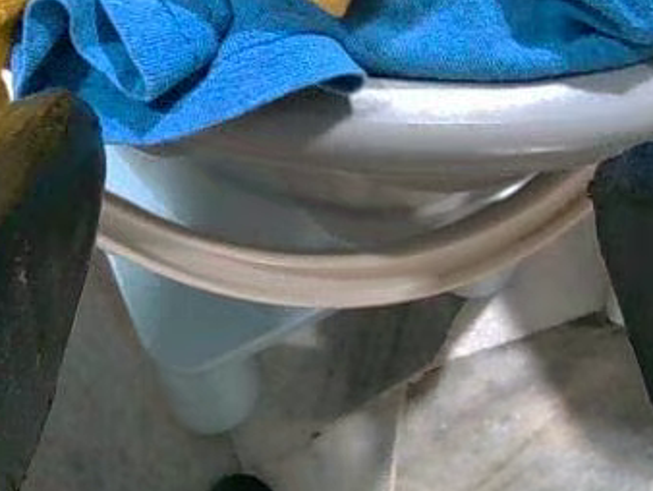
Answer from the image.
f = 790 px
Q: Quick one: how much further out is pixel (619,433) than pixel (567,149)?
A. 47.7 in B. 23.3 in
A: B
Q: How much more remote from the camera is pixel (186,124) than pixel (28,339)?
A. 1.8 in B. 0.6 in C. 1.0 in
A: A
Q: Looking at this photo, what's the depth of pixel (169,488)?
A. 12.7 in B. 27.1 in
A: B
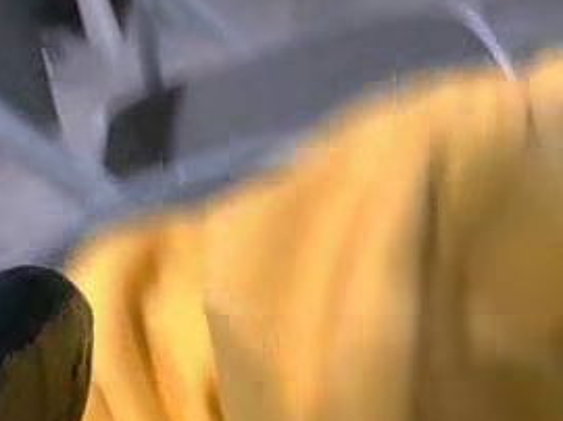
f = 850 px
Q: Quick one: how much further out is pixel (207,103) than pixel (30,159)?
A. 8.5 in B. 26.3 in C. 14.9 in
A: C
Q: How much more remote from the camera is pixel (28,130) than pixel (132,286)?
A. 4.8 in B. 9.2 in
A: B
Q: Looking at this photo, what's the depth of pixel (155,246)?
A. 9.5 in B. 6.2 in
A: A
